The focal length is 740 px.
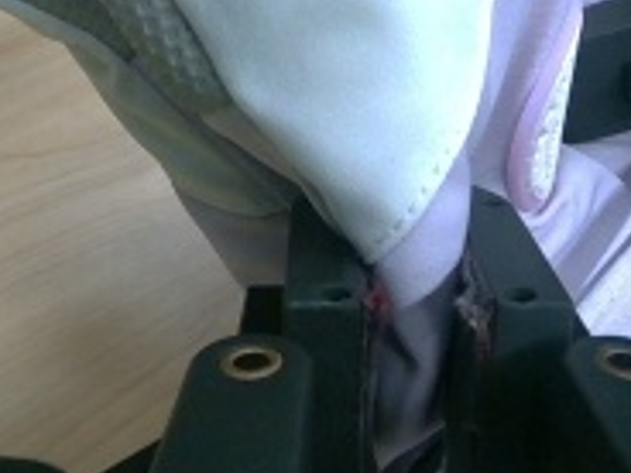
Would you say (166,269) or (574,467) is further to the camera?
(166,269)

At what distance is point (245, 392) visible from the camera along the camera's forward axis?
6.7cm

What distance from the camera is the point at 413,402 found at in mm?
92

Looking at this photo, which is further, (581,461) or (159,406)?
(159,406)

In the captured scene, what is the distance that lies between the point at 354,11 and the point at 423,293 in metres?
0.03

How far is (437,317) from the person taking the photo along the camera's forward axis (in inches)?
3.47

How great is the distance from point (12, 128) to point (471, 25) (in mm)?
237

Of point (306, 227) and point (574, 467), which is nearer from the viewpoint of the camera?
point (574, 467)

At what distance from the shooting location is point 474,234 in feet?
0.28

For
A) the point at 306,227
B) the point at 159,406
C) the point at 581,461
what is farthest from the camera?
the point at 159,406

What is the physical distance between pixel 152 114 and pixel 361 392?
0.131 feet

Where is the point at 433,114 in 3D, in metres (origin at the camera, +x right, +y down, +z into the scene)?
(0.012, -0.013, 0.077)

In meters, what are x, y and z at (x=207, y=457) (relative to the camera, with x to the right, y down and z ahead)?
(-0.008, 0.017, 0.059)

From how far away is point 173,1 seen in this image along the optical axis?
2.85 inches

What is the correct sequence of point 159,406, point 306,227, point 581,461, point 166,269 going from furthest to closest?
point 166,269 → point 159,406 → point 306,227 → point 581,461

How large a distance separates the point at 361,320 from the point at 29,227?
0.691ft

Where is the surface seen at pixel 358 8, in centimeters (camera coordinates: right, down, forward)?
(0.4, -2.2, 7.1)

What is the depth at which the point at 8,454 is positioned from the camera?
0.733ft

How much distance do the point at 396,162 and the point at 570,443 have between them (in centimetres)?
3.2

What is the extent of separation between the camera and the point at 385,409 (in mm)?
92

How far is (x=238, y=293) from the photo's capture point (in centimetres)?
27.2

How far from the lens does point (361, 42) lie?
0.239 ft
